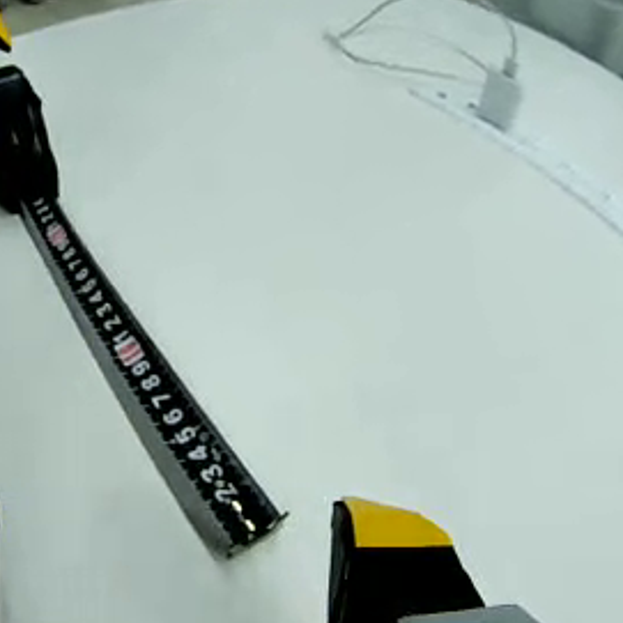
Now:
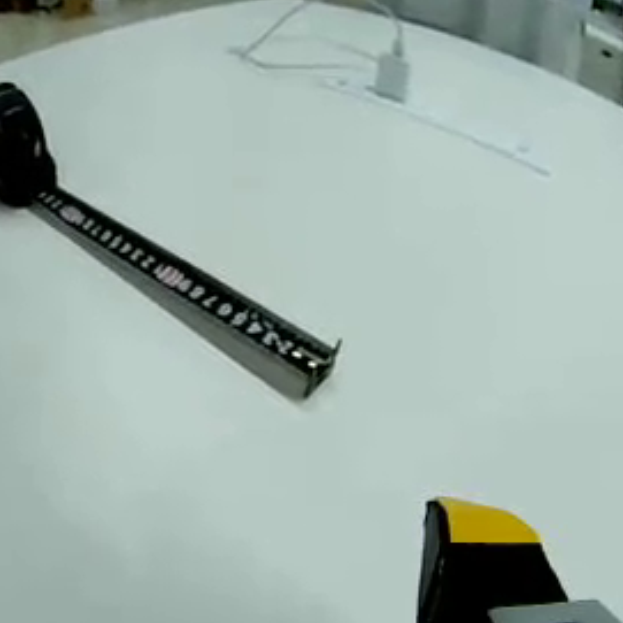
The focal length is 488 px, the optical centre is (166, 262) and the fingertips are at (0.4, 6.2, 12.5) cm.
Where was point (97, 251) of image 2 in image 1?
[68, 291]
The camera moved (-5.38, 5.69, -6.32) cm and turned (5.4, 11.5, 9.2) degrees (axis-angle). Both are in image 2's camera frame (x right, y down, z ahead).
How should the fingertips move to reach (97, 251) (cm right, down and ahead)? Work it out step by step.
Match in image 1: (68, 291)
Lens distortion: small
Without the rotation = (68, 291) rotated by (-5.4, -11.5, -9.2) degrees = (-31, 366)
Disparity in x = -31 - 97 = -128 px
Pixels from centre = -31 - 166 = -197 px
Depth = (focal length * move right - pixels from centre * move ahead) / disparity = (488 * (-5.38) - (-197) * (-6.32)) / (-128) = (-2625.44 - 1245.04) / (-128) = -3870.48 / (-128) = 30.2 cm
Right of the camera = (x - centre x) * depth / focal length = (97 - 166) * 30.2 / 488 = -4.3 cm
Down from the camera = (y - centre y) * depth / focal length = (251 - 262) * 30.2 / 488 = -0.7 cm
Offset = (right, down, depth) - fingertips = (-4.3, -0.7, 30.2) - (0.4, 6.2, 12.5) = (-4.7, -6.9, 17.7) cm
Between the fingers? no
